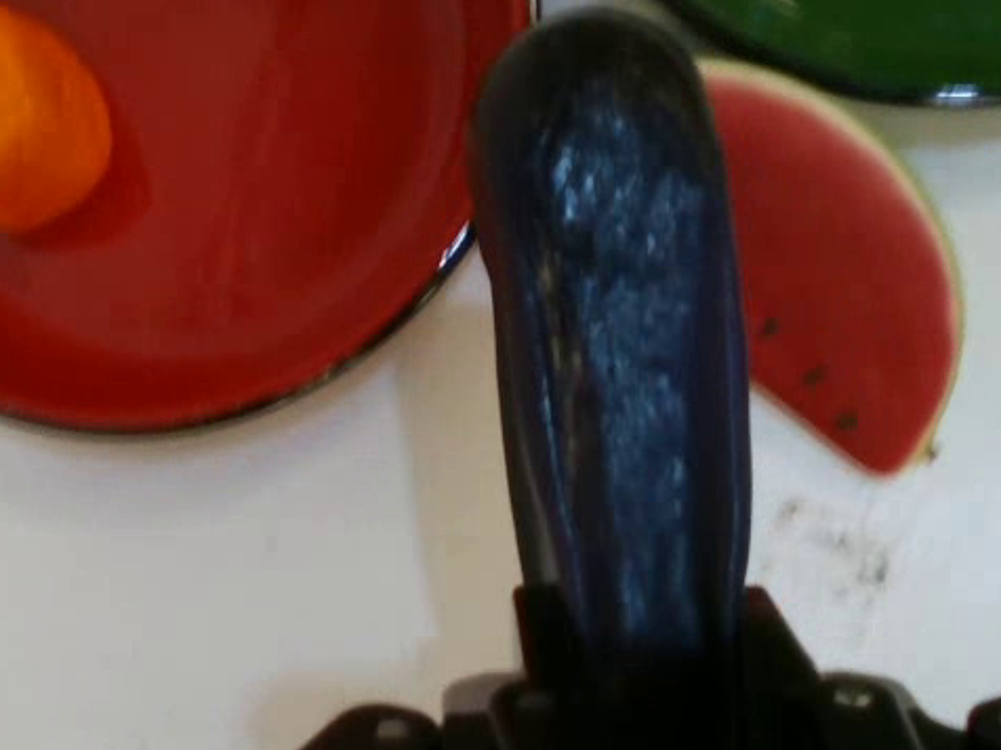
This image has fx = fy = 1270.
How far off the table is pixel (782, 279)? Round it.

3 cm.

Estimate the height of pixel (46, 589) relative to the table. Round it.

0 cm.

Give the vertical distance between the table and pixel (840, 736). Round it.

25 cm.

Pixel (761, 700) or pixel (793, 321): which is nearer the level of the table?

Pixel (793, 321).

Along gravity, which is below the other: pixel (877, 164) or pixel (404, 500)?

Pixel (404, 500).

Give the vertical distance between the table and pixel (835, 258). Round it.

4 cm.

